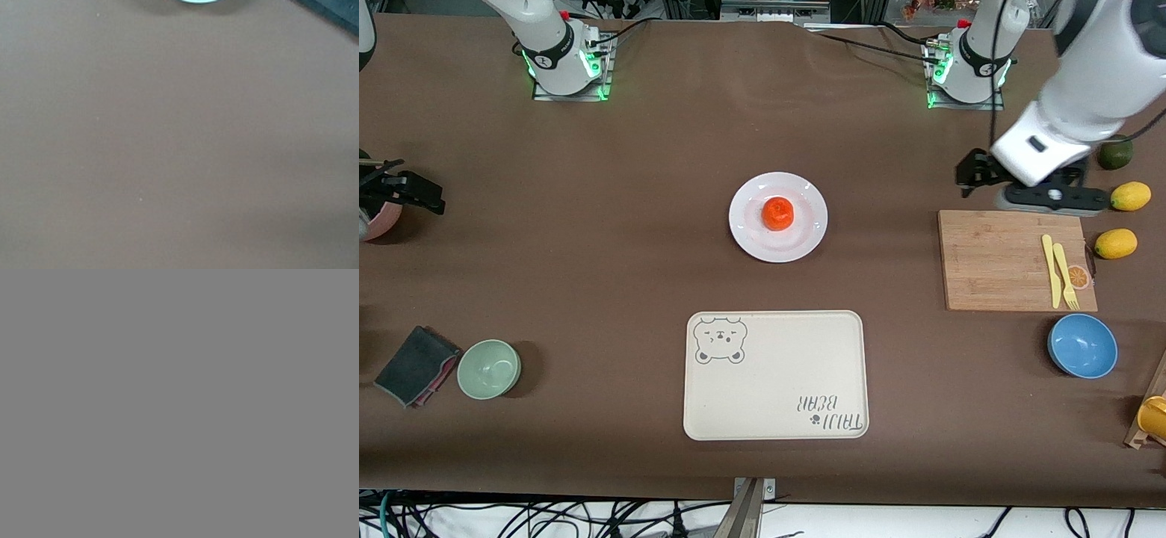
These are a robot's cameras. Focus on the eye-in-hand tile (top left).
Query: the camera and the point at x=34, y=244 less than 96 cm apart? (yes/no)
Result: Yes.
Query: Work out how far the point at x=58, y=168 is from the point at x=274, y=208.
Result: About 25.2 cm.
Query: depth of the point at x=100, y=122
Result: About 51.2 cm.
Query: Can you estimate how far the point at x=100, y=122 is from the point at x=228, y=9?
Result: About 18.3 cm.
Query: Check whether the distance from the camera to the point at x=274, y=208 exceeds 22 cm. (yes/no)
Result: Yes.
